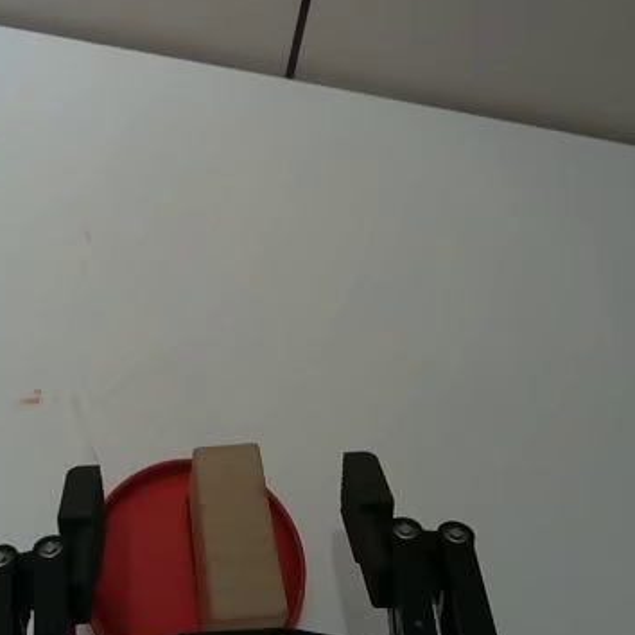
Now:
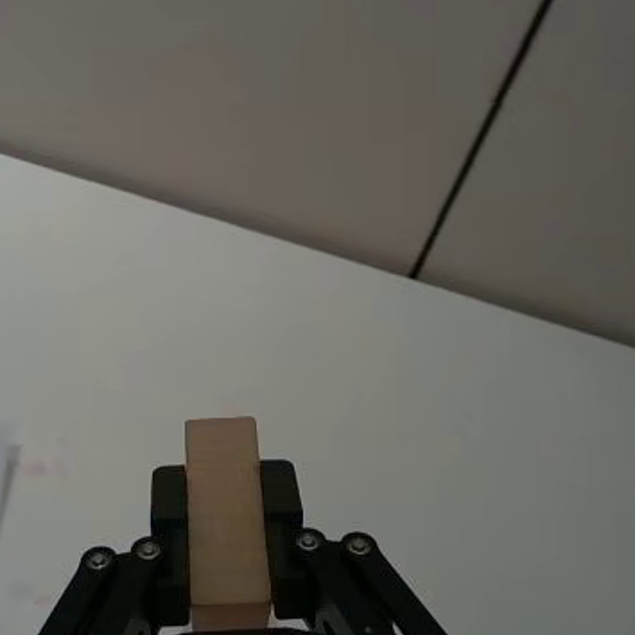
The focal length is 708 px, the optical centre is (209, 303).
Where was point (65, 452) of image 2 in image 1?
out of view
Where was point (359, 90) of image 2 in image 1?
out of view
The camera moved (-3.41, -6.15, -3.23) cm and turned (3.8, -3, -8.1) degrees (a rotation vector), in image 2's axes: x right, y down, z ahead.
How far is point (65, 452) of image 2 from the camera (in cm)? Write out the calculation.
Match in image 1: out of view, so can't triangulate
Depth by eye ≈ 29.8 cm
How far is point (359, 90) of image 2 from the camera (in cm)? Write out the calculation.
Match in image 1: out of view, so can't triangulate
Depth by eye ≈ 37.2 cm
